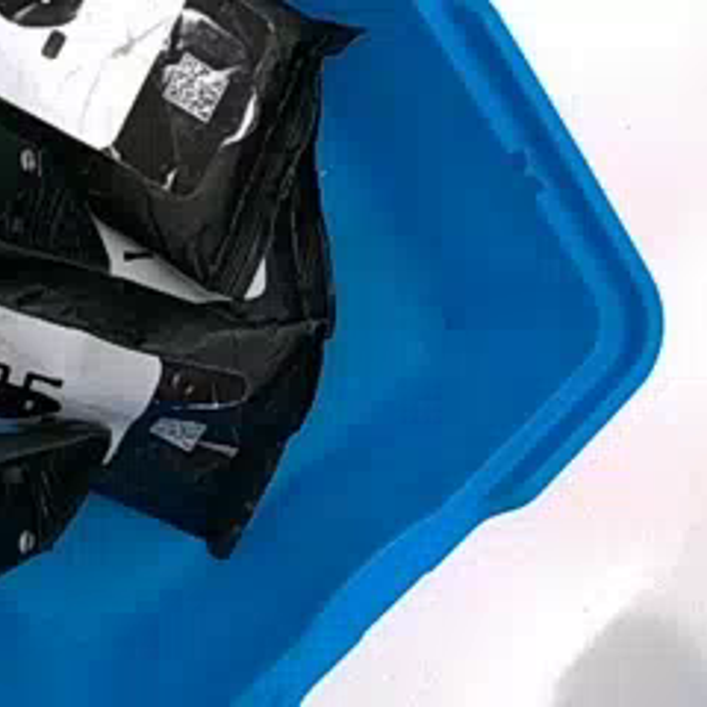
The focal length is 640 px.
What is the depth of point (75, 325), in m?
0.160
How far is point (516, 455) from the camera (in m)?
0.183
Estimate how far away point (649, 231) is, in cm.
28.2
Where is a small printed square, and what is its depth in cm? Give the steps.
Pixel: (195, 83)
Edge pixels: (165, 71), (219, 101)
Apparent size = sqrt((219 - 165)^2 + (101 - 71)^2) = 62 px
Real size: about 1.6 cm
Distance from the camera = focal length * real size / apparent size = 640 * 1.6 / 62 = 16.5 cm
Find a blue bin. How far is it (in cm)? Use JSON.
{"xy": [496, 343], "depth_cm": 22.6}
